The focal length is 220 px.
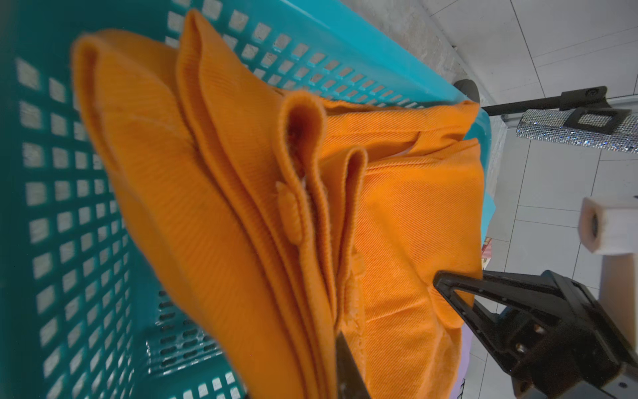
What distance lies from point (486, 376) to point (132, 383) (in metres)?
0.867

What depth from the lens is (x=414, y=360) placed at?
7.70 inches

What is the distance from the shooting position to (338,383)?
0.059 meters

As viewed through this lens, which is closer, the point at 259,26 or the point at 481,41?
the point at 259,26

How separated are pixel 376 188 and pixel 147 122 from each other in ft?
0.526

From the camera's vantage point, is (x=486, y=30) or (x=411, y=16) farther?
(x=486, y=30)

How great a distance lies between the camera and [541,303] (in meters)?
0.175

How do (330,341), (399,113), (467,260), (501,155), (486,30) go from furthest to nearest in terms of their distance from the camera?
(501,155)
(486,30)
(467,260)
(399,113)
(330,341)

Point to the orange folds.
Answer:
(242, 207)

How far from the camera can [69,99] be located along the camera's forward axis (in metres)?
0.077

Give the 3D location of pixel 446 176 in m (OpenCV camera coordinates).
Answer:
(0.125, -0.022, 0.212)

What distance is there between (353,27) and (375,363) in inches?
8.89

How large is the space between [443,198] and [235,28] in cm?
20.9

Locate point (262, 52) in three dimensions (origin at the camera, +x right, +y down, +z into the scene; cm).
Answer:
(-2.7, -7.1, 11.3)

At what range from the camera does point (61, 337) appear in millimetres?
86

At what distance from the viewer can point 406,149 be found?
0.199 metres

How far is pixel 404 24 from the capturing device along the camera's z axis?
0.280 m

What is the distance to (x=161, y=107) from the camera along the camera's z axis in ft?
0.229
